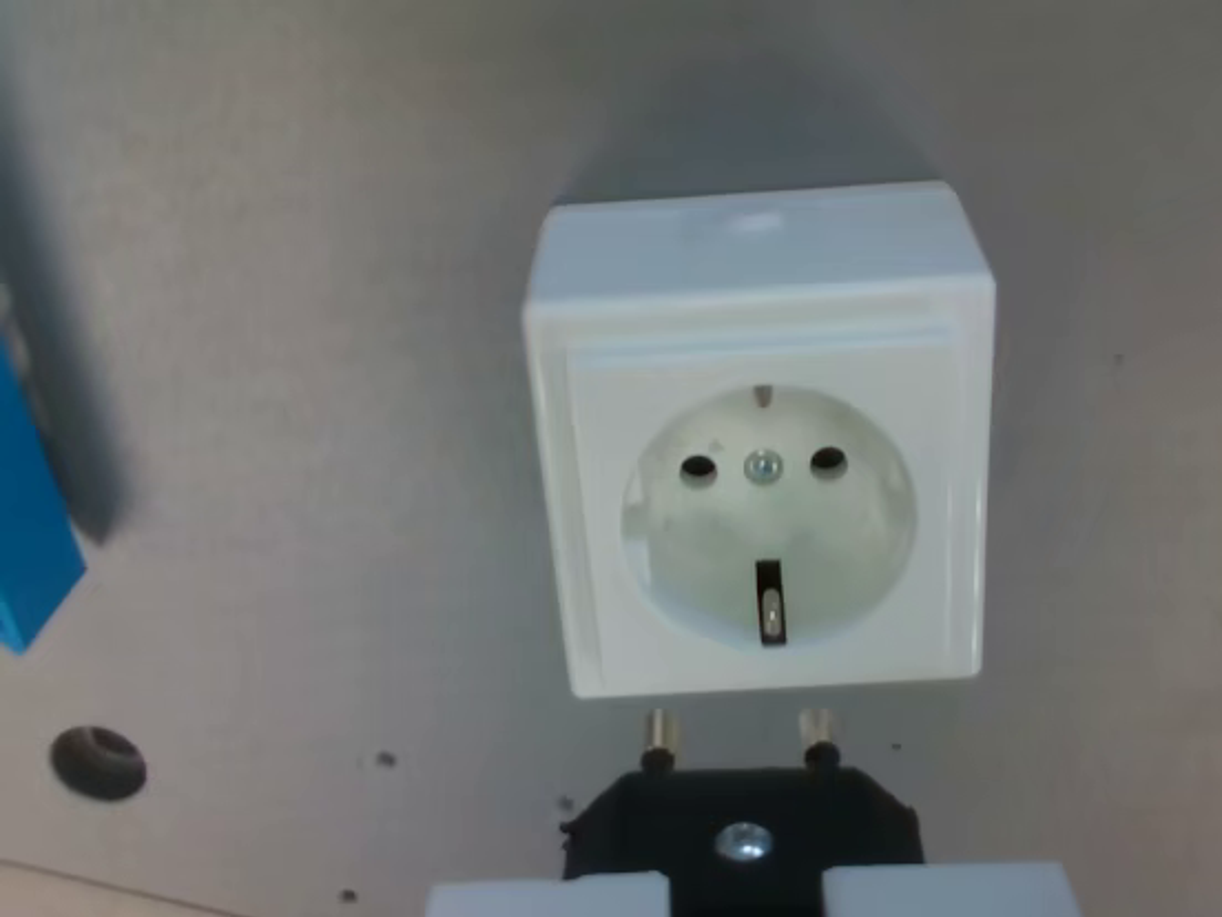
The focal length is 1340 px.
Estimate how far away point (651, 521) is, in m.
0.191
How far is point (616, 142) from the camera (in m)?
0.207
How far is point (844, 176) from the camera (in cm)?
21.0
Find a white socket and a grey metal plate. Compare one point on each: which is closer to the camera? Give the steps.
White socket: at (760, 366), depth ≈ 17.0 cm
Grey metal plate: at (273, 204), depth ≈ 21.2 cm
Comparison: 17.0 < 21.2
Closer to the camera: white socket
